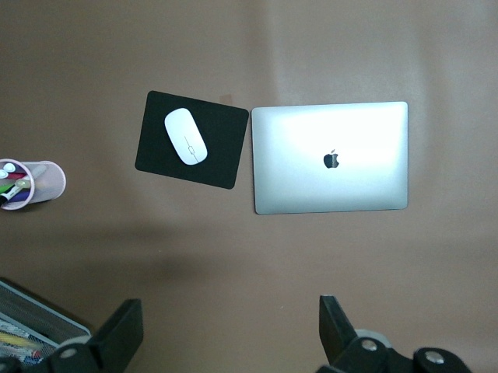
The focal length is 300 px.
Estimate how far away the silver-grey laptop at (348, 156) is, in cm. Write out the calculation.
Real size ≈ 30.0 cm
Opposite edges: (254, 160), (407, 155)
Apparent size = sqrt((407 - 254)^2 + (160 - 155)^2) = 153 px
Distance = focal length * real size / apparent size = 300 * 30.0 / 153 = 58.8 cm
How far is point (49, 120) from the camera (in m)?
0.610
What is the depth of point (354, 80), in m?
0.583
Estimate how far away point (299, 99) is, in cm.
59.0
